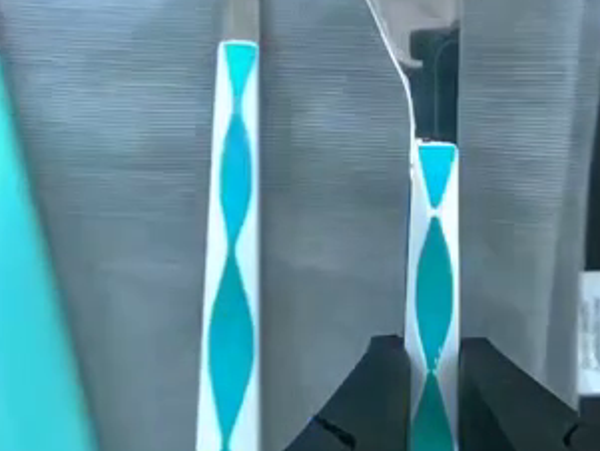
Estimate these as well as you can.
### Looking at this photo, what's the depth of the spot at <351, 314> (metres)?
0.127m.

### Let me know the depth of the grey napkin at <335, 144>. [metres]
0.127m.

### Let me know whether the teal-and-white handle at <431, 266> is farther from the camera than 0.2m. True or false?
False.

### Quick one: depth of the spot at <317, 138> (metres)?
0.127m.

